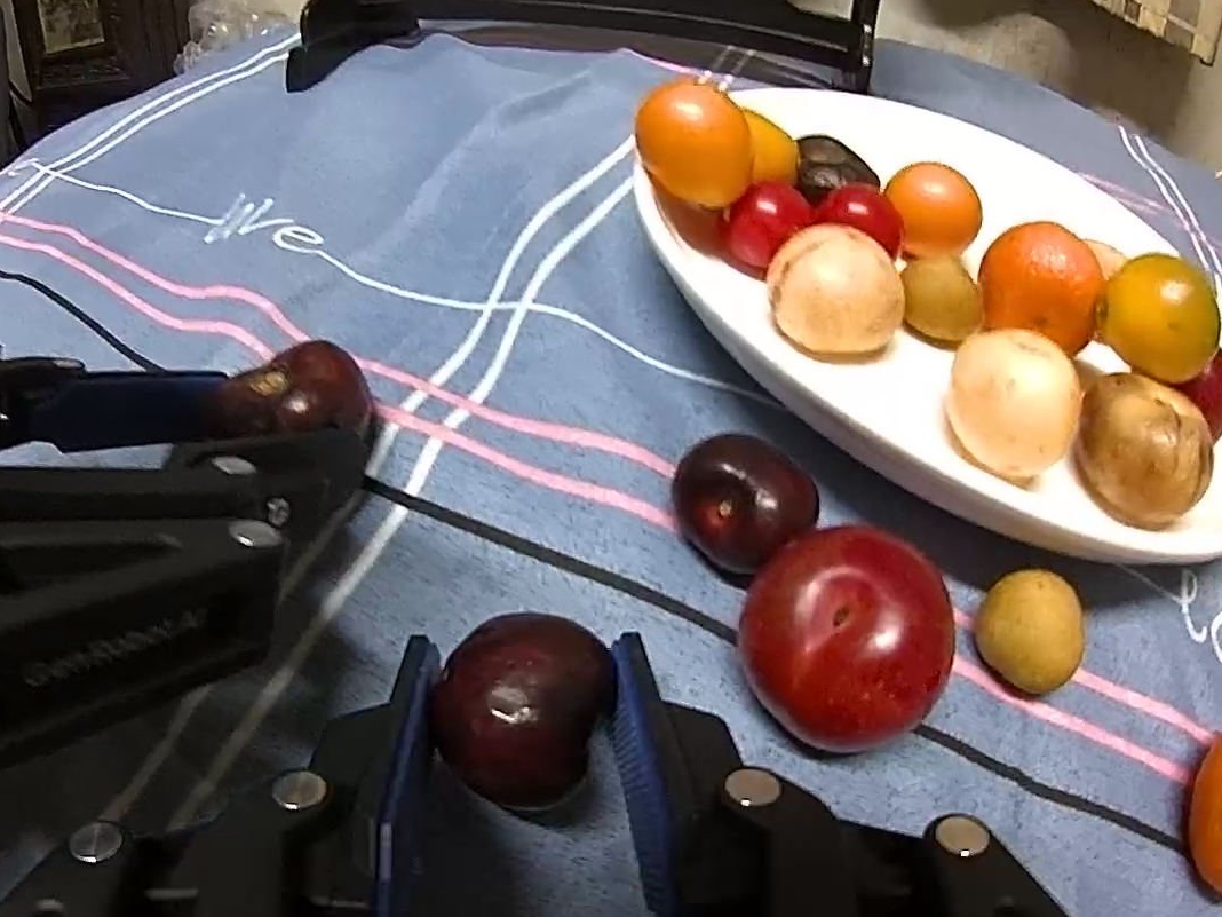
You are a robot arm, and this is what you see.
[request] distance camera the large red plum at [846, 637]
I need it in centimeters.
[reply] Roughly 10.4 cm.
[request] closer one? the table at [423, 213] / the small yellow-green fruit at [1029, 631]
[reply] That's the small yellow-green fruit.
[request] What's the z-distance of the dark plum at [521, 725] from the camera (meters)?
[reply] 0.100 m from the camera.
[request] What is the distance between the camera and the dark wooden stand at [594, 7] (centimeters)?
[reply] The dark wooden stand at [594, 7] sits about 35.9 cm away.
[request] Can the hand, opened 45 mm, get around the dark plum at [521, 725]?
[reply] yes
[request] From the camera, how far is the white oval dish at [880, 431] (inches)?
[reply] I'd say 5.1 in.
